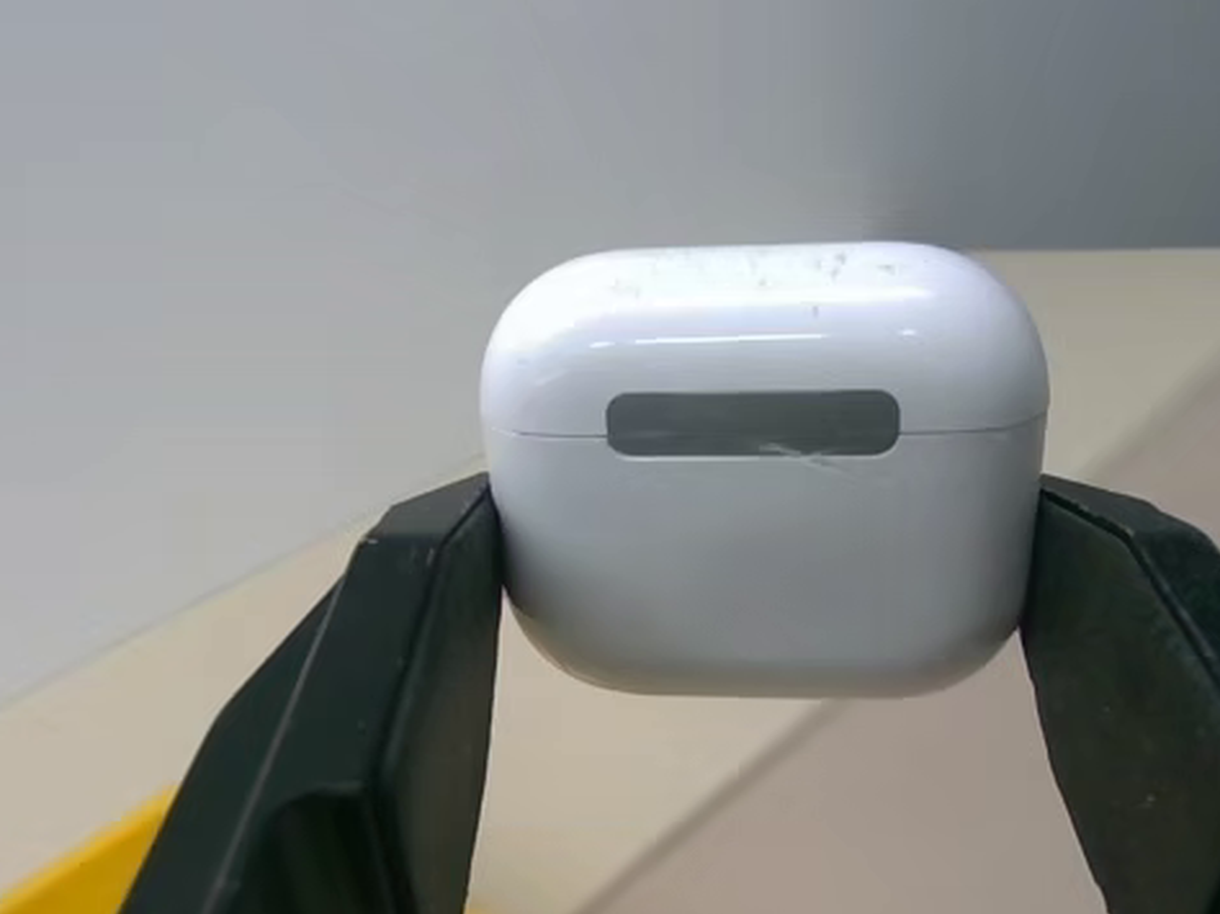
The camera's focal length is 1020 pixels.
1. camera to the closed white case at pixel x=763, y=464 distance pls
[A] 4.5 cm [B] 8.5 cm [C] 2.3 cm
[B]
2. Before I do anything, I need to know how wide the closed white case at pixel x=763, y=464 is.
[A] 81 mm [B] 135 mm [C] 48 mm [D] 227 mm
[C]
